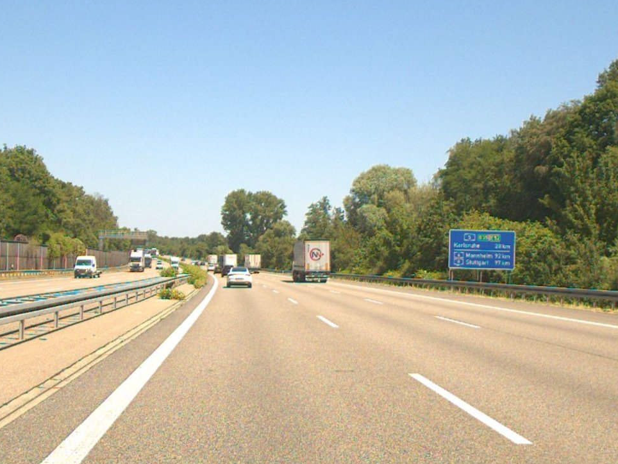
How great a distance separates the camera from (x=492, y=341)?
21.7 meters

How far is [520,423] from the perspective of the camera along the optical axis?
10300 millimetres

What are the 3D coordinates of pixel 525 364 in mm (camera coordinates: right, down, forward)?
(3437, 2001, 16540)

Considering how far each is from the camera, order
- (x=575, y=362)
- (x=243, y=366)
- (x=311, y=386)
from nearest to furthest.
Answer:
(x=311, y=386) < (x=243, y=366) < (x=575, y=362)

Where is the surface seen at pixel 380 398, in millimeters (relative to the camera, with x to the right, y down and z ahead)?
(830, 1853, 12093)

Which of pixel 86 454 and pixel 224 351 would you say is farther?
pixel 224 351

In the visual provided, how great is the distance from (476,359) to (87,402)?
789cm

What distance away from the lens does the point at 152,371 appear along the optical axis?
14.9m

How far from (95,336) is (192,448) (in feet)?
45.4

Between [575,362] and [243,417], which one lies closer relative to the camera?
[243,417]

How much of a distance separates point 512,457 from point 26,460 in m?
3.92

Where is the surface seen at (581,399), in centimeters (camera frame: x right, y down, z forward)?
(317, 186, 1216)

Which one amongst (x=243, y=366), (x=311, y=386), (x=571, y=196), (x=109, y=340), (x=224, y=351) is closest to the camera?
(x=311, y=386)

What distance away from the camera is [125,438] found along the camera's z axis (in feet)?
30.0

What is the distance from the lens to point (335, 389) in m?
12.9

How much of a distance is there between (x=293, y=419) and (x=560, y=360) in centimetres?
806

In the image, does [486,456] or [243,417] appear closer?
[486,456]

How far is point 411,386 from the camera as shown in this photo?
13347mm

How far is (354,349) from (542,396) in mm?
7076

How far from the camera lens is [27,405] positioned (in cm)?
1150

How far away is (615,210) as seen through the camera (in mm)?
56240

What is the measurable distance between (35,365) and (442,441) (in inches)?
332

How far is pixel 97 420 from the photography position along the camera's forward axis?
10.2 metres
